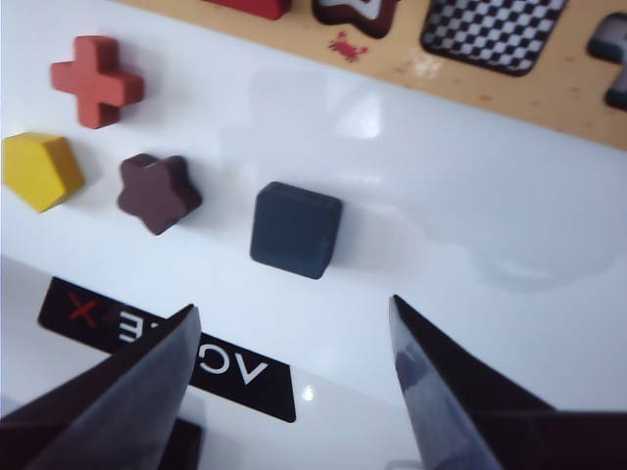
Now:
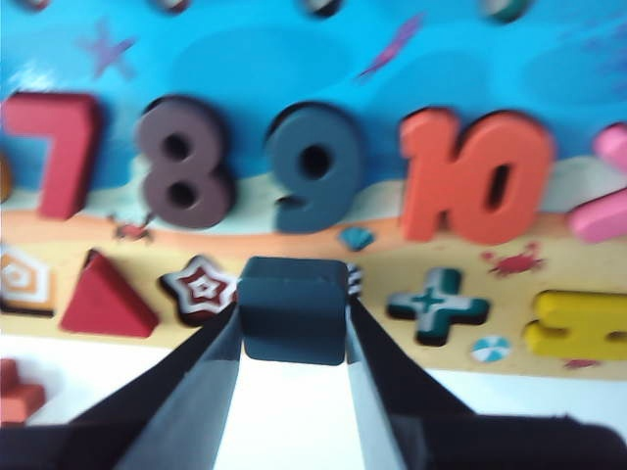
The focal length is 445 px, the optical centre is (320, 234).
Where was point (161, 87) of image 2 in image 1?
out of view
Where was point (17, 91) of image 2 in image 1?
out of view
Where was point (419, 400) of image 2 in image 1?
on the gripper
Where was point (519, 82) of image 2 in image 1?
out of view
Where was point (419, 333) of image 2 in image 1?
[616, 87]
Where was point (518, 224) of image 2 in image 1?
out of view
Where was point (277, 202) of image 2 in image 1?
out of view
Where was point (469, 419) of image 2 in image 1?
on the gripper
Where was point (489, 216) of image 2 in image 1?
out of view
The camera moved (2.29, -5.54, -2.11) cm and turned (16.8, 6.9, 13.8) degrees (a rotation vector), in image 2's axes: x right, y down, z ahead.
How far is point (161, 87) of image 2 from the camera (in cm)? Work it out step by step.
In image 1: out of view, so can't triangulate
Estimated depth ≈ 12.6 cm
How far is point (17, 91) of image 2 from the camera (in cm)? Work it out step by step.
In image 1: out of view, so can't triangulate
Estimated depth ≈ 13.0 cm
